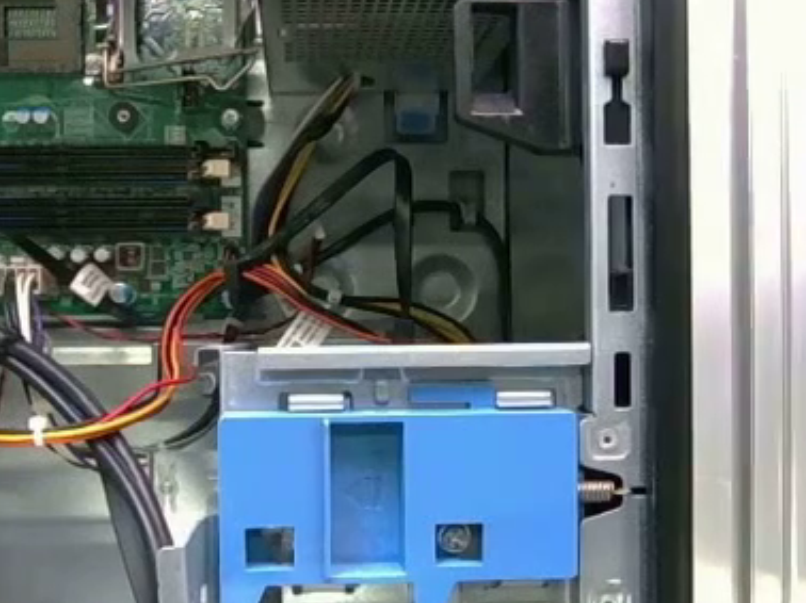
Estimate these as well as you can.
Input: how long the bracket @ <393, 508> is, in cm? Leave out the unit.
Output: 8.0
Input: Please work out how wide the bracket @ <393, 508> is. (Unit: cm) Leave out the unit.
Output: 5.3
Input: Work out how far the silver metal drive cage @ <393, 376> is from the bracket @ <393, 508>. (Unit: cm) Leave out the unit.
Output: 3.0
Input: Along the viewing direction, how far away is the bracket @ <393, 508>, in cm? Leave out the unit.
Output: 19.5
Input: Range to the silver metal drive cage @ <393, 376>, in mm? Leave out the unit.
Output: 196
